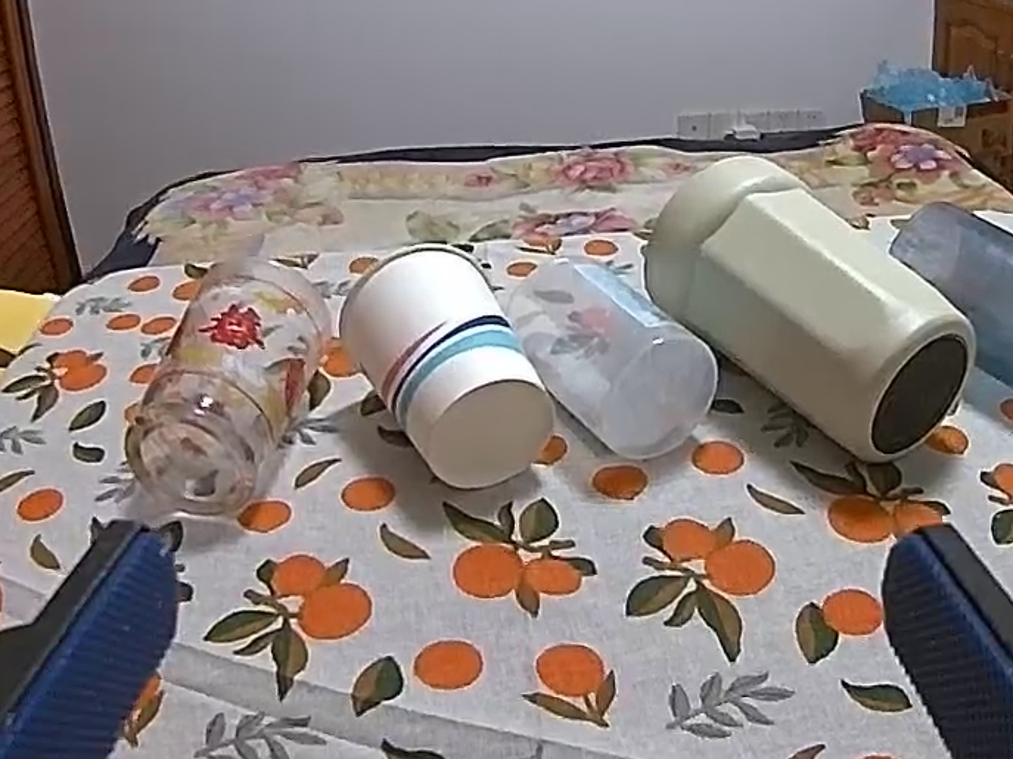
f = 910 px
The width across the white paper cup near (422,327) works out to 5.5 centimeters.
The physical length of the white paper cup near (422,327) comes to roughly 10.1 centimeters.
